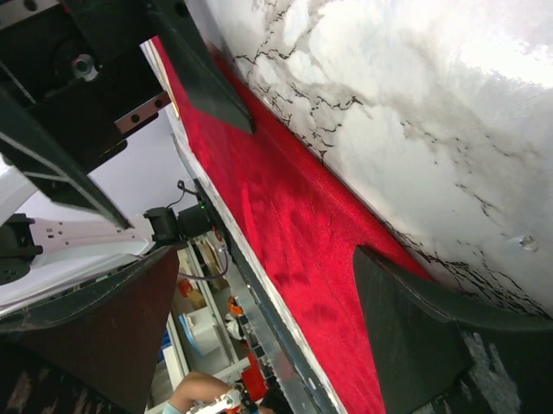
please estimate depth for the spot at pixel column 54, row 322 Estimated at 7.0 cm.
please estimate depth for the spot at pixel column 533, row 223 Estimated at 7.2 cm.
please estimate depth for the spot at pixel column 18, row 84 Estimated at 18.9 cm.
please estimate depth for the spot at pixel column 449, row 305 Estimated at 8.0 cm.
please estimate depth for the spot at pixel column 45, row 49 Estimated at 19.3 cm.
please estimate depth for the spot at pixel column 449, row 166 Estimated at 8.6 cm.
